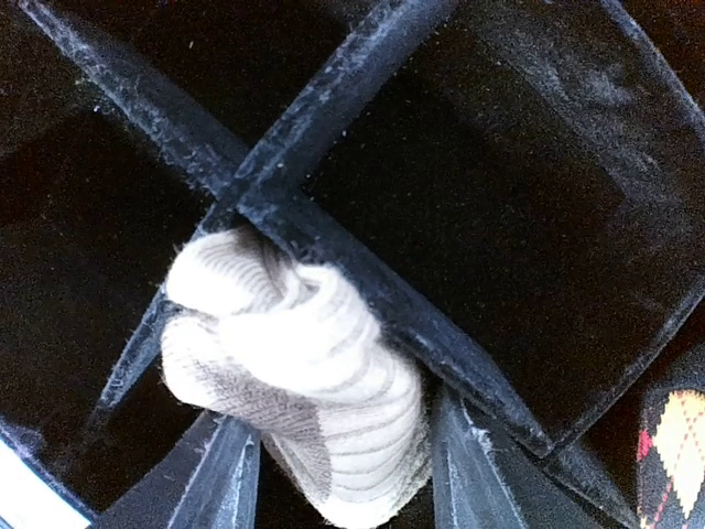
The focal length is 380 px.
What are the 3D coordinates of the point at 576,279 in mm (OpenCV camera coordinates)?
(73, 4, 102)

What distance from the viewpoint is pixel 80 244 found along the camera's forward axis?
0.404 ft

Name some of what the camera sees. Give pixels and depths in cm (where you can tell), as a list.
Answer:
- rolled tan sock (297,364): 5.8 cm
- cross divider (441,331)

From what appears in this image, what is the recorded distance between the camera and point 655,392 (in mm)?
80

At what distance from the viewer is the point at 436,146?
0.343ft

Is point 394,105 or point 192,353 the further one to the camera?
point 394,105

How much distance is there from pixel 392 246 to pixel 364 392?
5.9cm

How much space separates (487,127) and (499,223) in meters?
0.03

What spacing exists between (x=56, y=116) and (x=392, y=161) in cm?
11.6

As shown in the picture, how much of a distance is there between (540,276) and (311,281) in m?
0.09

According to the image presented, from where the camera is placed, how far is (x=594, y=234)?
10.5cm

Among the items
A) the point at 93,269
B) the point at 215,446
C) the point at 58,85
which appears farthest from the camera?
the point at 93,269

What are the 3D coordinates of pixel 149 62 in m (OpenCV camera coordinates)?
(-0.063, -0.067, 0.100)

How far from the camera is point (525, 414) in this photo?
0.08 m

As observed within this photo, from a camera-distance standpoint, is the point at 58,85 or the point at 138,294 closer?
the point at 58,85

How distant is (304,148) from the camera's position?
0.07m

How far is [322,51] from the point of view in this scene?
100mm

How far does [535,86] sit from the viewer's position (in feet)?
0.31
